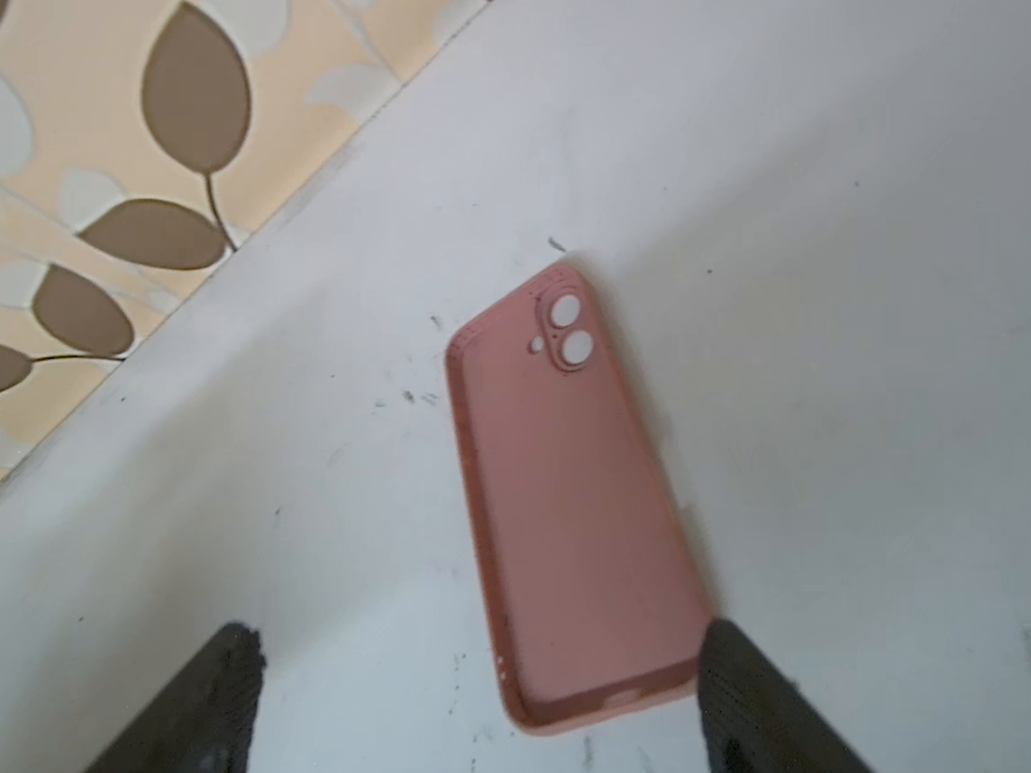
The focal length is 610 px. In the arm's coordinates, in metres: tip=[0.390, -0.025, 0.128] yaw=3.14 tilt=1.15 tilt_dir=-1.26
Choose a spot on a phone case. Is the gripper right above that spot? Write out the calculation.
Phone case: pixel (594, 595)
Going straight down, the gripper lands at: (702, 695)
Error right in the picture ≈ -0.028 m
Error up in the picture ≈ 0.028 m
Picture right, in the arm's axes = (cos(yaw), sin(yaw)) = (cos(3.14), sin(3.14)) = (-1.000, 0.002)
Picture up, in the arm's axes = (-sin(yaw), cos(yaw)) = (-0.002, -1.000)
Move = error right × picture right + error up × picture up = -0.028 × (-1.000, 0.002) + 0.028 × (-0.002, -1.000) = (0.028, -0.028) m
New position = tip + move = (0.390, -0.025) + (0.028, -0.028) = (0.418, -0.053) m
Distance to move = √(0.028² + (-0.028)²) = 0.040 m
Lined up (within 0.02 m)? 0.040 ≥ 0.02, so no
